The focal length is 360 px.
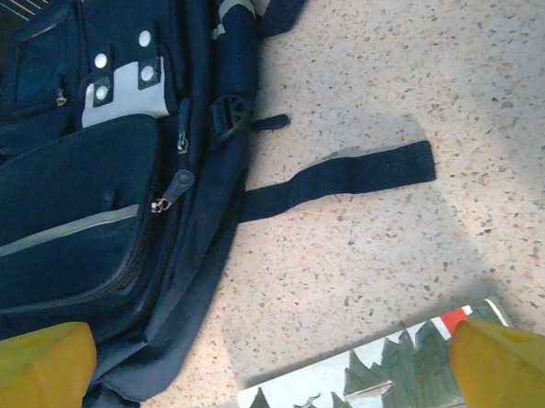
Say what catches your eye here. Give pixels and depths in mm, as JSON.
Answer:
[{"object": "bare table", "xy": [411, 76], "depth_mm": 226}, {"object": "picture book", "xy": [365, 378], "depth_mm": 201}]

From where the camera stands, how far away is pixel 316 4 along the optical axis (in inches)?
10.98

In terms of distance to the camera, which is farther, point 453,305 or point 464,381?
point 453,305

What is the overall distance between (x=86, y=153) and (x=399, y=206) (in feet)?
0.81

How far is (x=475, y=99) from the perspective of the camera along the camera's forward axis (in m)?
0.20

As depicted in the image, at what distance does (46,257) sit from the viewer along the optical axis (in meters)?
0.28

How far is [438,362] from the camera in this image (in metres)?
0.18

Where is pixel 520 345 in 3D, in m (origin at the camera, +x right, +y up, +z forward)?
(0.052, -0.030, 0.075)

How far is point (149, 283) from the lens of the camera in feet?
0.80

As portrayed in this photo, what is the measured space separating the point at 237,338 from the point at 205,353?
3.4cm

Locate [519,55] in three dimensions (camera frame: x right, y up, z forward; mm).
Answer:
(134, 81, 196)

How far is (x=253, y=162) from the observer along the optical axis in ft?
0.92

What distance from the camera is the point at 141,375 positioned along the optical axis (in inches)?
10.12

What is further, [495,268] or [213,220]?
[213,220]

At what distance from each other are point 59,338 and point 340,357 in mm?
172

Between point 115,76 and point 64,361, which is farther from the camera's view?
point 115,76

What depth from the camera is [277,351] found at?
0.24 m

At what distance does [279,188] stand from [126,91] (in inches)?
6.82
